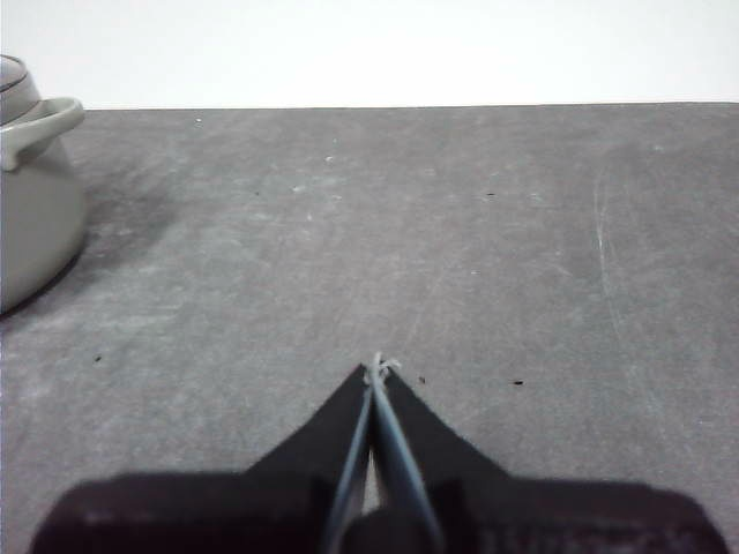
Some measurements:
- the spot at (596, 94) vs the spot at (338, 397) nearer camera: spot at (338, 397)
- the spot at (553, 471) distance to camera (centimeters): 24.2
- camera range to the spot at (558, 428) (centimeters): 26.3
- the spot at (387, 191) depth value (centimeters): 49.9
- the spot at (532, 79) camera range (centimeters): 68.9
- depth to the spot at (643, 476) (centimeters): 23.9
